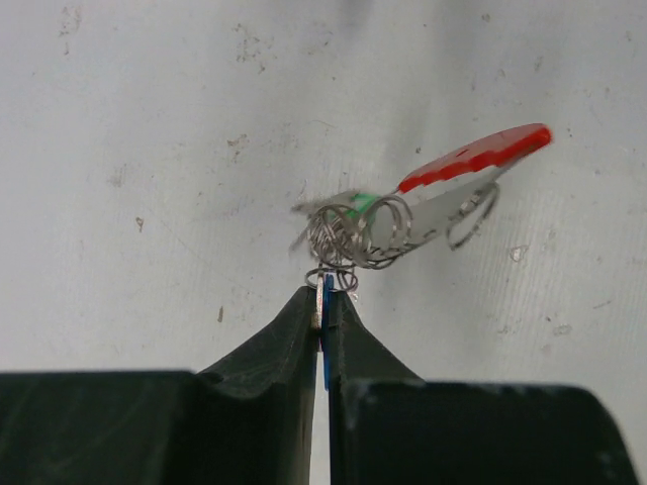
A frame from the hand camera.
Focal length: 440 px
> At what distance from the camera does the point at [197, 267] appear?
32.8 centimeters.
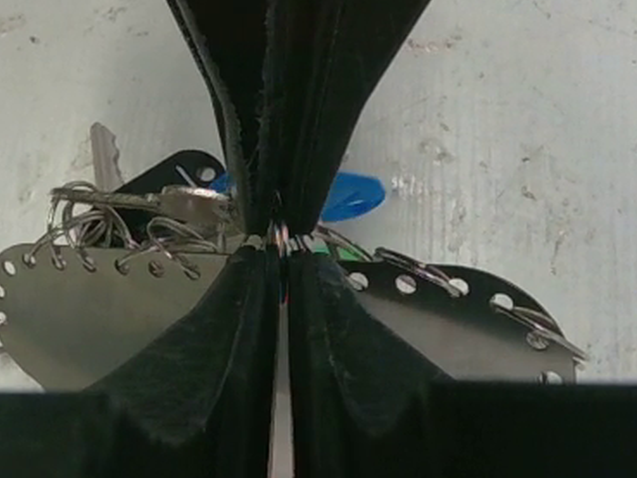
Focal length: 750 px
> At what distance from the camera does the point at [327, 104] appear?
11.6 centimeters.
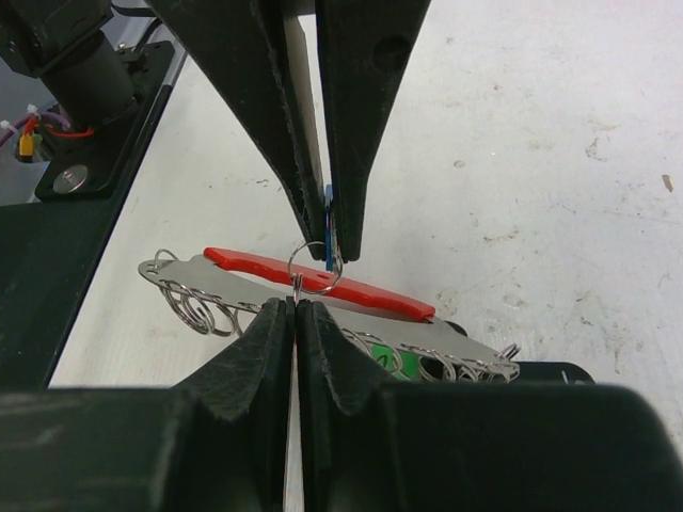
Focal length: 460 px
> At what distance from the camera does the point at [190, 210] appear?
31.6 centimeters.
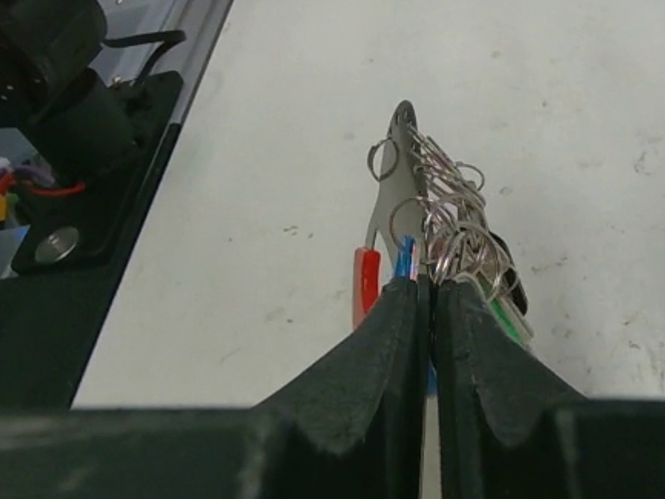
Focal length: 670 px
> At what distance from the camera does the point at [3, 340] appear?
43.2 centimeters.
